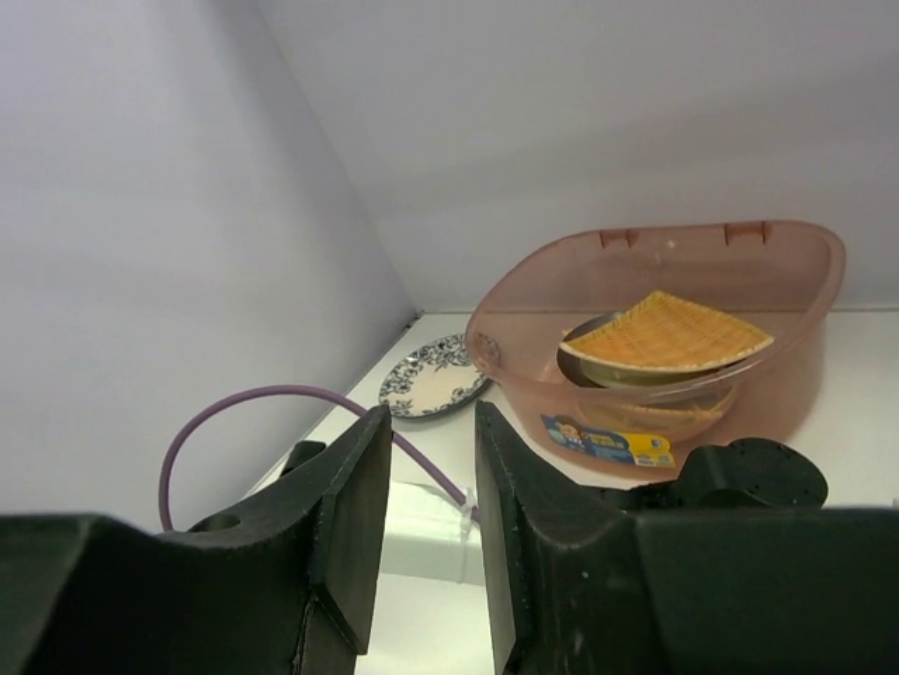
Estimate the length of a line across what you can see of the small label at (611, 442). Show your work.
Physical size ≈ 13.6 cm
Edges: (547, 429), (672, 456)
Size in pixels = √((672 - 547)² + (456 - 429)²) = 128 px
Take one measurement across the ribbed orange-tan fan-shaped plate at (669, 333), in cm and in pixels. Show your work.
Physical size ≈ 19.5 cm
Edges: (590, 331), (764, 331)
Size in pixels = 764 - 590 = 174 px
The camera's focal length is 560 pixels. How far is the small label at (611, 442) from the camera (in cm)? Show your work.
Depth = focal length × physical size / size in pixels = 560 × 13.6 / 128 = 59.5 cm
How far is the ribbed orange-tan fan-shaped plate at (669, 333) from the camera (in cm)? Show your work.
Depth = focal length × physical size / size in pixels = 560 × 19.5 / 174 = 62.8 cm
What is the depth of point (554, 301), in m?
0.851
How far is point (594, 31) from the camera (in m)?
0.687
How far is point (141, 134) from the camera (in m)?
0.812
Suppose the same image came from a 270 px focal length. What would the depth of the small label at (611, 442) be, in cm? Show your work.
Depth = focal length × physical size / size in pixels = 270 × 13.6 / 128 = 28.7 cm
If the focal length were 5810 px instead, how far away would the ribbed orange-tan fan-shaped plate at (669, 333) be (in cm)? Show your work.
Depth = focal length × physical size / size in pixels = 5810 × 19.5 / 174 = 651.1 cm
